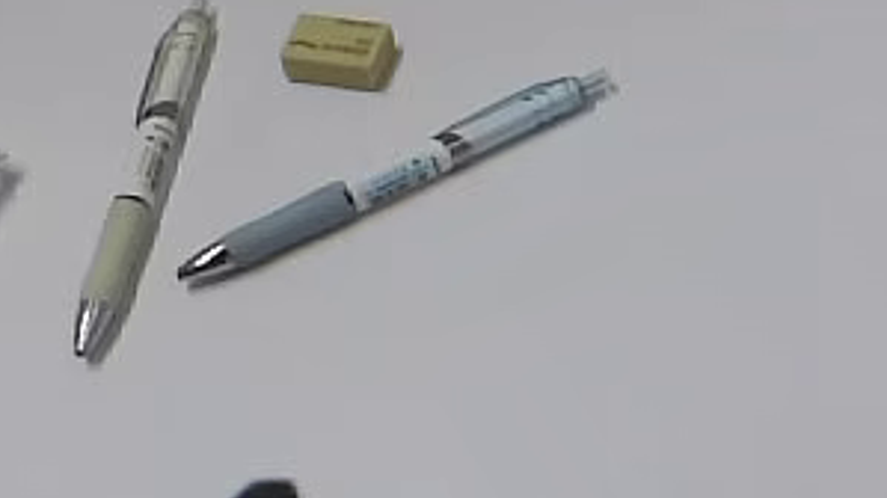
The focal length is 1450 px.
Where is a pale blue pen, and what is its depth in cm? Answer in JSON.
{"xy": [526, 114], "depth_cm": 44.7}
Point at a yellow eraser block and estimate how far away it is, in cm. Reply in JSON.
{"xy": [348, 54], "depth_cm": 46.1}
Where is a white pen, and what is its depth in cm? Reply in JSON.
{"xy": [185, 54], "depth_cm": 47.0}
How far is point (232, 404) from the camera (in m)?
0.395
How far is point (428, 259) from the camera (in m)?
0.422
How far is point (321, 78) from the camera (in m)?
0.466
